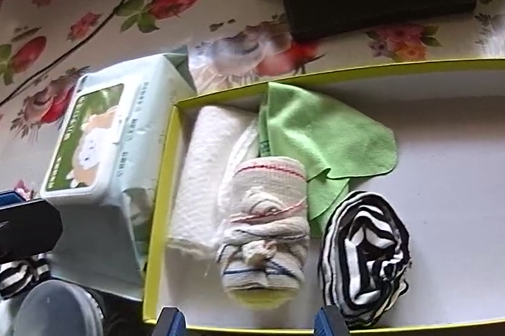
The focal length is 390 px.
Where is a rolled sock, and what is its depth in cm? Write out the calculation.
Location: (263, 233)
Edge pixels: (254, 309), (275, 156)
Apparent size = √((275 − 254)² + (309 − 156)²) = 154 px
Real size ≈ 8.1 cm
Depth = focal length × real size ÷ apparent size = 390 × 8.1 ÷ 154 = 20.5 cm
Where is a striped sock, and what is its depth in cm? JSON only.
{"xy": [364, 262], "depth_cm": 18.4}
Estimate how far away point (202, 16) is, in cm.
34.8
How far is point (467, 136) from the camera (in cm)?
21.5
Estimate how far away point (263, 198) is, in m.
0.20
